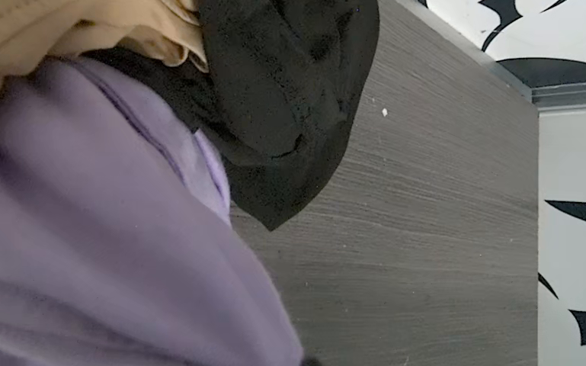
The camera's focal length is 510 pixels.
Q: What's the distance from my viewpoint to the surface at (271, 48) (m)? Just the number.
A: 0.228
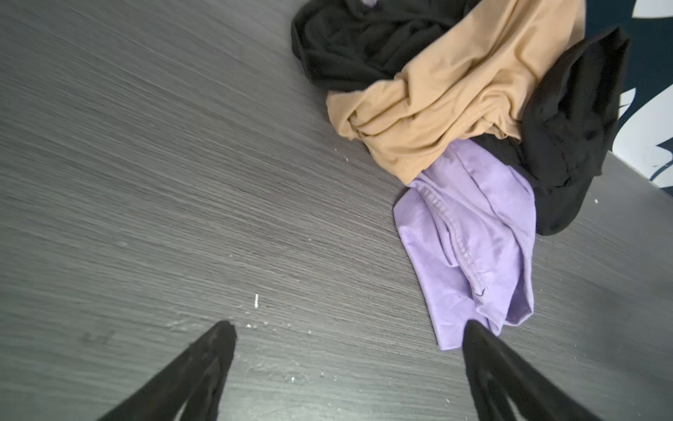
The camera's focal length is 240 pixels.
Q: What's the distance from my viewpoint to the surface at (523, 405) (m)? Just the number.
A: 0.063
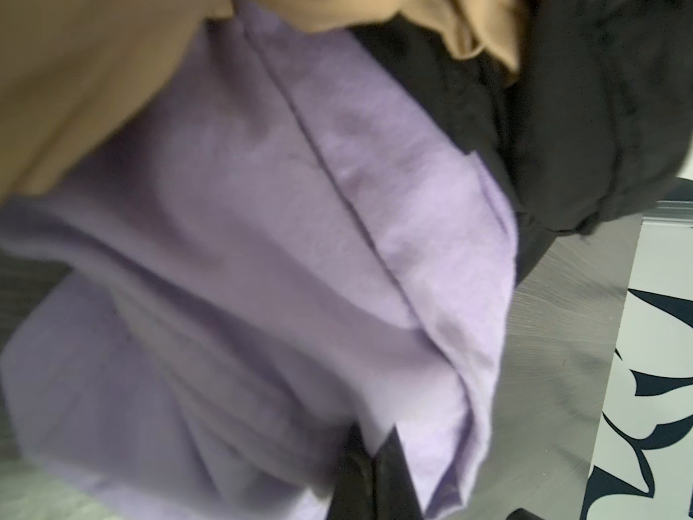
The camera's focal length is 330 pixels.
Q: What's the distance from my viewpoint to the surface at (578, 371) (m)? Just the number.
A: 0.422
